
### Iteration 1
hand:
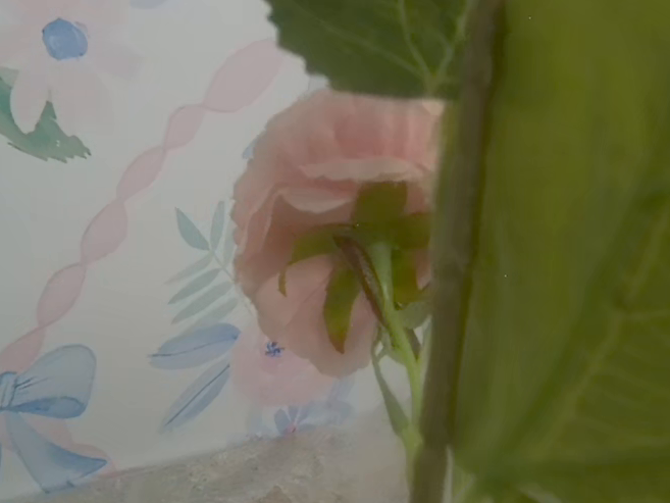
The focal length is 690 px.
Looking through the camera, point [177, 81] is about 57.1 centimetres away.
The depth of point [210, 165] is 60.9 centimetres.
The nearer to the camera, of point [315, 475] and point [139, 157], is point [139, 157].

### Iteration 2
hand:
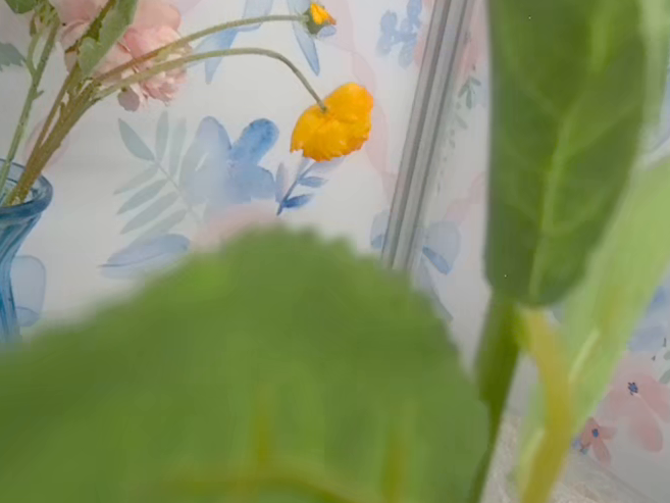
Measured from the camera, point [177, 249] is 69.4 centimetres away.
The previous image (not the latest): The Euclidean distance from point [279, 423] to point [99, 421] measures 19.5 centimetres.

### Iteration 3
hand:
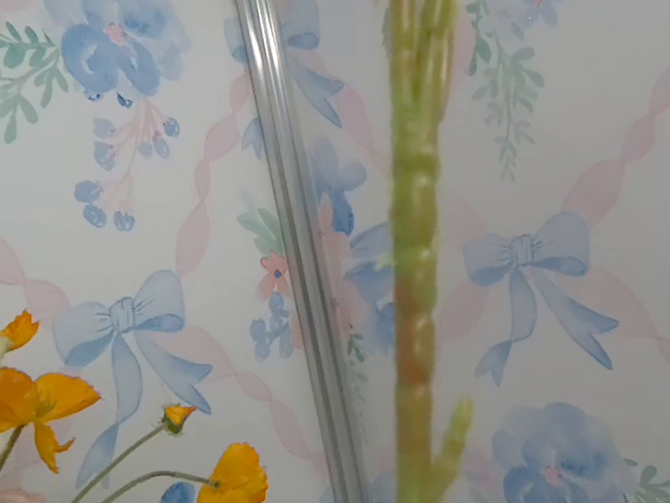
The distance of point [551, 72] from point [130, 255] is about 44.6 centimetres.
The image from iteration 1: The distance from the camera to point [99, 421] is 61.5 centimetres.

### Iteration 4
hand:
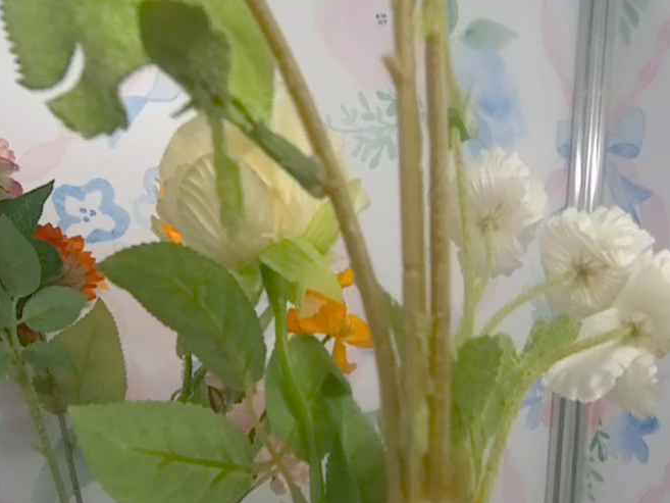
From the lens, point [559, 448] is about 85.6 centimetres away.

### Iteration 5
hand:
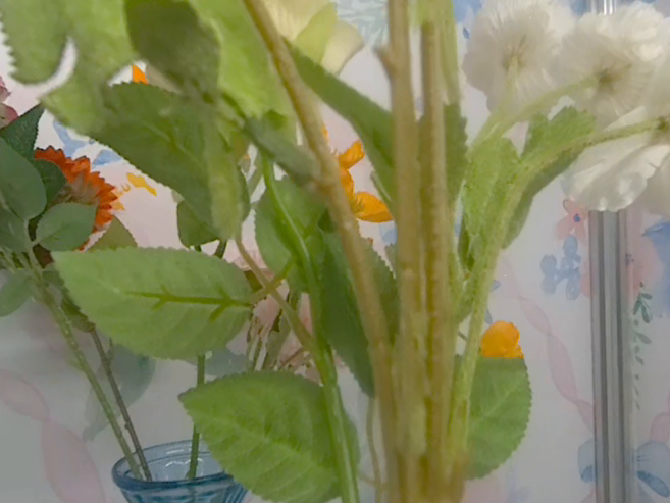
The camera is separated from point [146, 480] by 46.0 centimetres.
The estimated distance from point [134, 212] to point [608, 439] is 61.9 centimetres.
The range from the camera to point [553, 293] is 82.6 centimetres.
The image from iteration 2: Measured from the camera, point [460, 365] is 8.3 centimetres away.

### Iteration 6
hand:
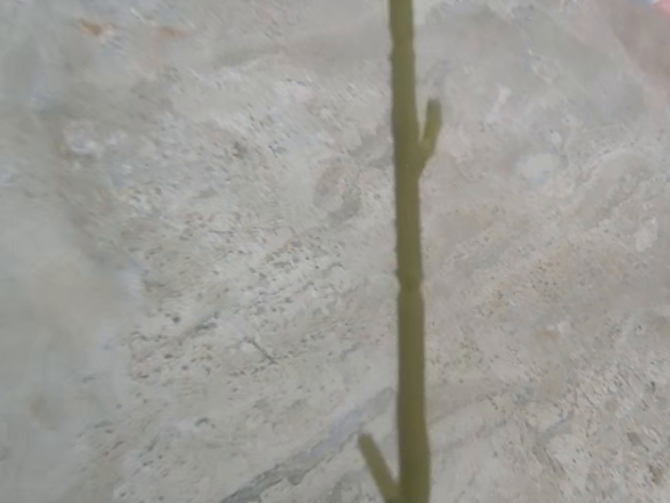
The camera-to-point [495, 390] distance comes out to 23.3 centimetres.
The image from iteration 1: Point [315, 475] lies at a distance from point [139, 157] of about 31.8 centimetres.
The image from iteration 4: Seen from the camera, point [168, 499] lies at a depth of 19.7 centimetres.
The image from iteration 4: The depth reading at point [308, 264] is 22.5 centimetres.
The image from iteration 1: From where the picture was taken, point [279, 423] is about 74.3 centimetres away.
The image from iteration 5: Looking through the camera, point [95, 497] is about 61.6 centimetres away.
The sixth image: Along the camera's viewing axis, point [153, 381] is 20.3 centimetres out.
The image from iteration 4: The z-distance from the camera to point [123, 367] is 58.0 centimetres.
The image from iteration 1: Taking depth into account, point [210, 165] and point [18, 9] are 18.0 centimetres apart.
